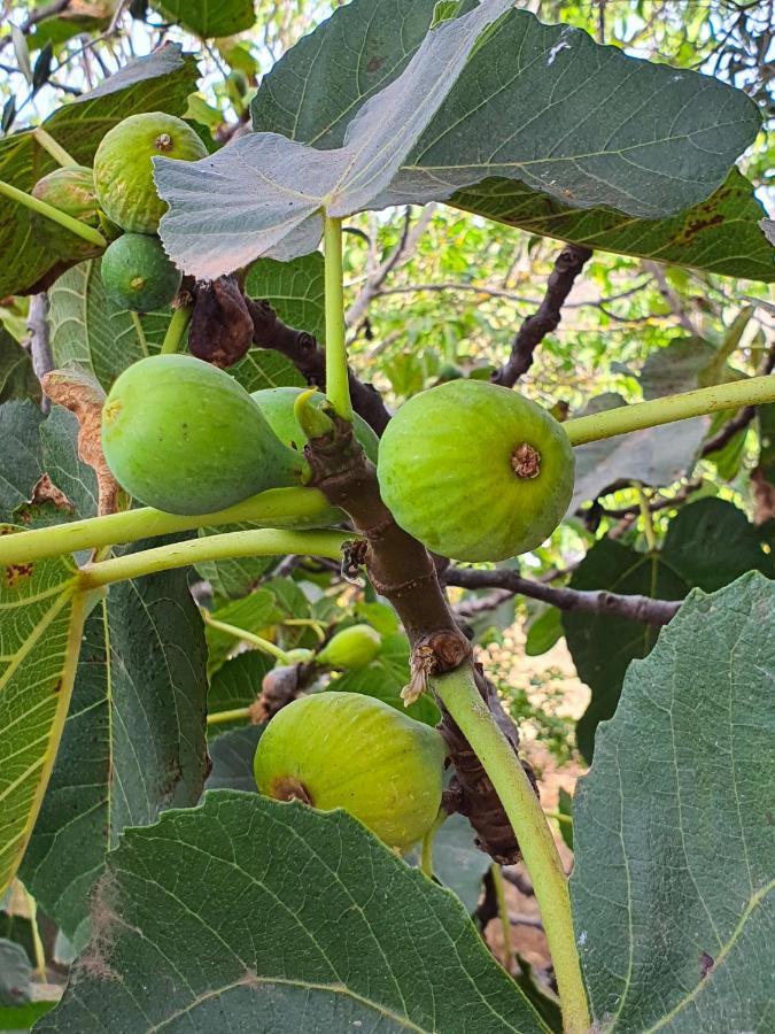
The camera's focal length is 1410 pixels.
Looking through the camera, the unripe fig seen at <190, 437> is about 31.8 cm away.
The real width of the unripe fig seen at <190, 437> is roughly 3.4 cm.
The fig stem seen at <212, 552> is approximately 0.6 cm in width.
